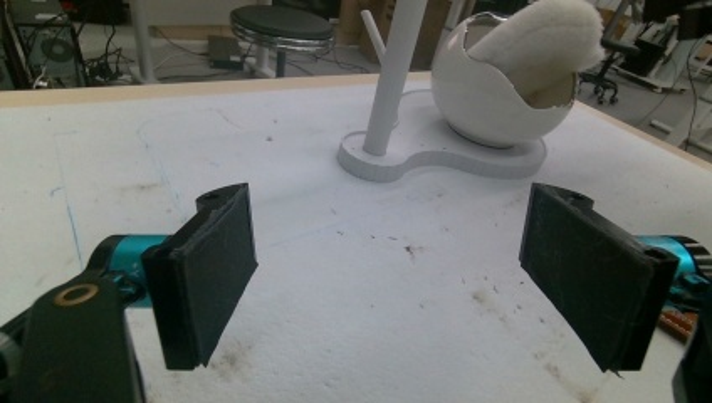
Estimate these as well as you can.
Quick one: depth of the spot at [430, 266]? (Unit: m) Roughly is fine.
Looking through the camera, the spot at [430, 266] is about 0.23 m away.
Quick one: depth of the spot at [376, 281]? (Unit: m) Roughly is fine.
Looking through the camera, the spot at [376, 281] is about 0.21 m away.
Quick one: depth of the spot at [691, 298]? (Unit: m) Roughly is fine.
Looking through the camera, the spot at [691, 298] is about 0.07 m away.
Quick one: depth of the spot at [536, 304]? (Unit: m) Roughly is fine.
Looking through the camera, the spot at [536, 304] is about 0.22 m away.
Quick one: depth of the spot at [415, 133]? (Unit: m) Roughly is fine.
Looking through the camera, the spot at [415, 133] is about 0.35 m away.
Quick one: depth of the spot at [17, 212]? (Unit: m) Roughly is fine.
Looking through the camera, the spot at [17, 212] is about 0.20 m away.
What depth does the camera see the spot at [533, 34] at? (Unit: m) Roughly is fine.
The spot at [533, 34] lies at roughly 0.28 m from the camera.
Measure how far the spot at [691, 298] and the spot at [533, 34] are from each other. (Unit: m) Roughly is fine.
The spot at [533, 34] lies at a distance from the spot at [691, 298] of about 0.27 m.
